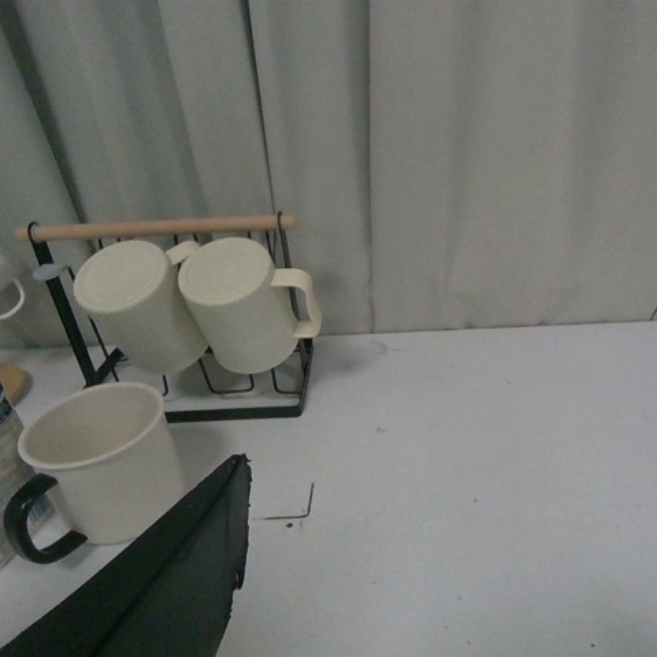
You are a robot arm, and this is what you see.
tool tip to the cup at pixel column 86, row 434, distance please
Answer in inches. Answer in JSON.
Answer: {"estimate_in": 16.0}
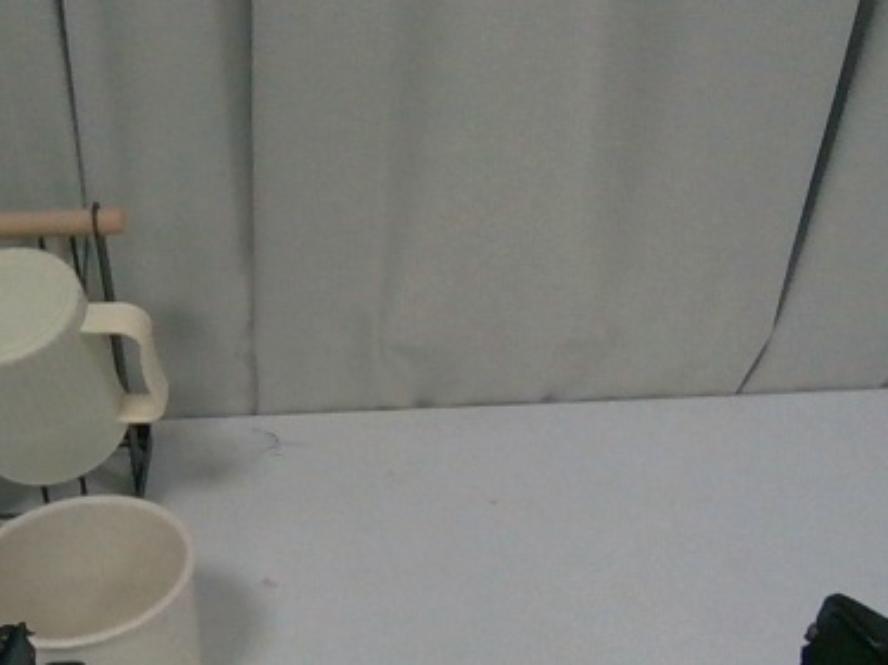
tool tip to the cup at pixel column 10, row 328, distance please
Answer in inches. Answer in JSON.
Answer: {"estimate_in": 14.2}
